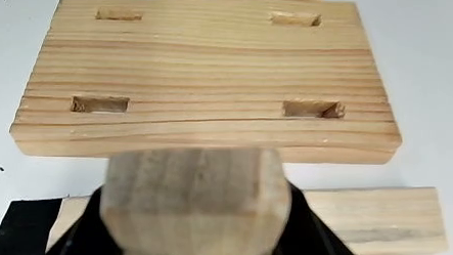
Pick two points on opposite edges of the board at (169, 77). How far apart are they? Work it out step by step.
True size ≈ 22.8 cm
Endpoints: (32, 74), (382, 83)
Apparent size = √((382 - 32)² + (83 - 74)²) = 350 px
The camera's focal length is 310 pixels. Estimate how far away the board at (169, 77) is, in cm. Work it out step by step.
Depth = focal length · true size / apparent size = 310 · 22.8 / 350 = 20.2 cm
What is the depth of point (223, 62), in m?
0.211
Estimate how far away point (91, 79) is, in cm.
20.3
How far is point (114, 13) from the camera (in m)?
0.238
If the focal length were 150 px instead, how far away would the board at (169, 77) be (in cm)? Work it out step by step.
Depth = focal length · true size / apparent size = 150 · 22.8 / 350 = 9.8 cm
